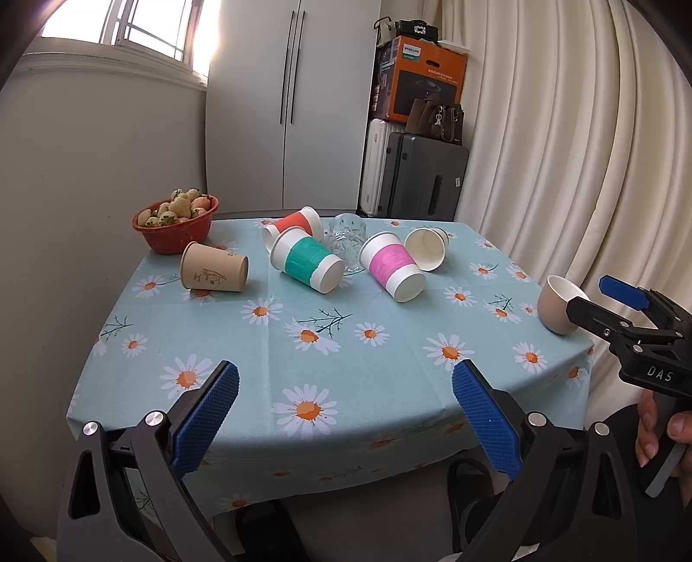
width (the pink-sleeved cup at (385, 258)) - 2.4 inches
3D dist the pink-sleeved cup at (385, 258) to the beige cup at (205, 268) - 9.9 inches
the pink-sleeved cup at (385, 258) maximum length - 4.3 inches
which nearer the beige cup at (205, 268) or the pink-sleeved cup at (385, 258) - the beige cup
